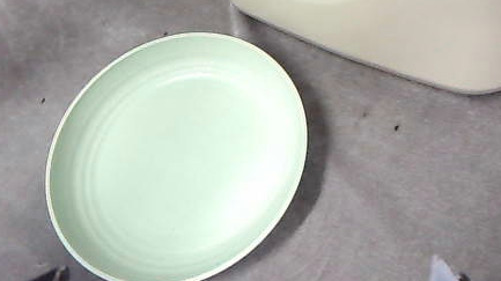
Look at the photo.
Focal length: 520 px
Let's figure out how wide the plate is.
Roughly 0.197 m.

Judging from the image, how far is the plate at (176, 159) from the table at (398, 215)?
About 0.165 m, straight-line.

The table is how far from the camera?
I'd say 0.342 m.

